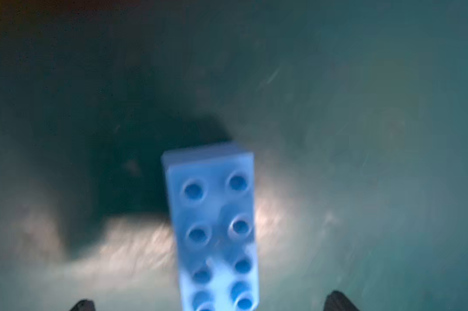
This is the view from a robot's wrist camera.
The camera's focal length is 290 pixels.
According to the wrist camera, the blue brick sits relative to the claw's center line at 0.4 in up.
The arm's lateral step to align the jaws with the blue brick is 0.1 in right.
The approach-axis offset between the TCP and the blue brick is 0.8 in.
